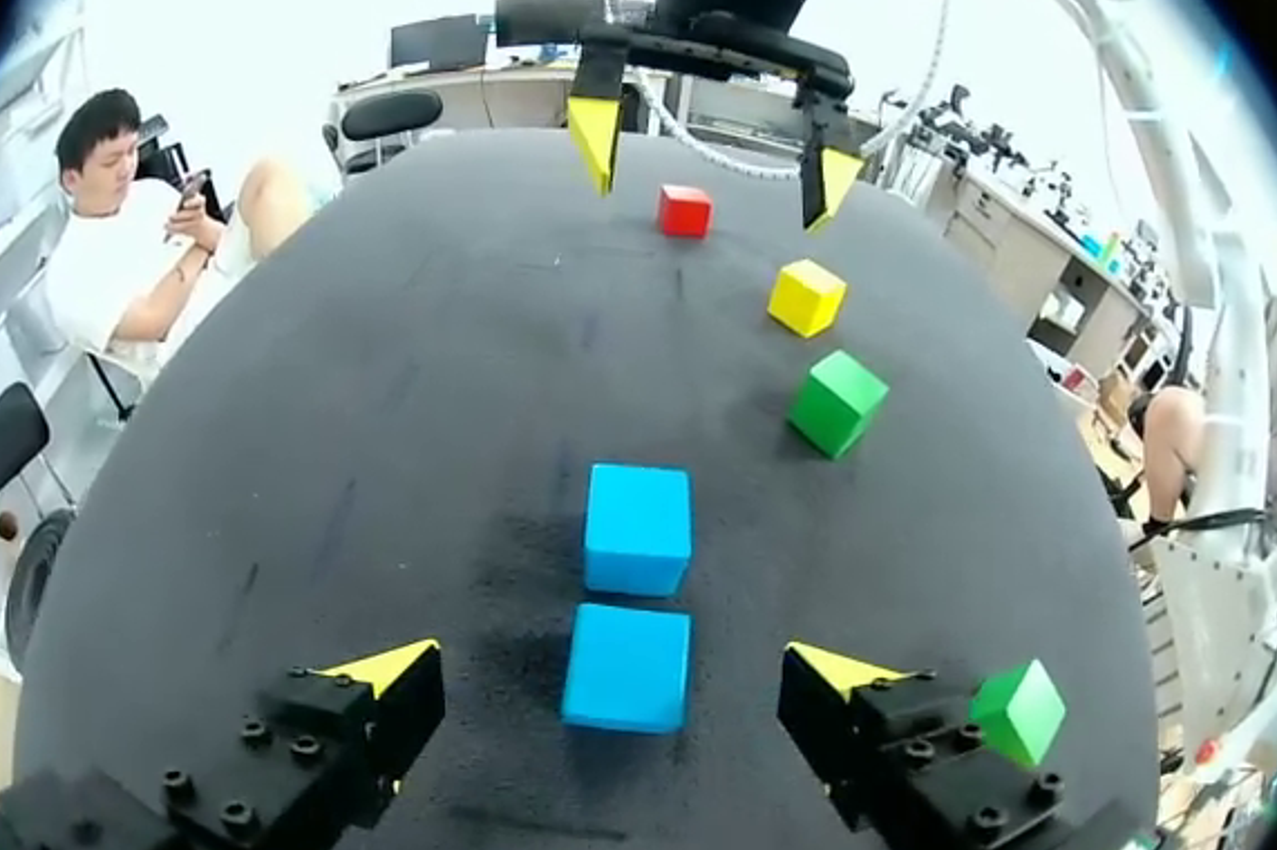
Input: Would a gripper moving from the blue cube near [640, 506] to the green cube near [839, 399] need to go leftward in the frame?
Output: no
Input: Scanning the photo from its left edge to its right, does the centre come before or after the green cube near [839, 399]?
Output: before
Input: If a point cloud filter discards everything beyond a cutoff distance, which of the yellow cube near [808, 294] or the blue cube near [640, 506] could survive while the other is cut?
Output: the blue cube
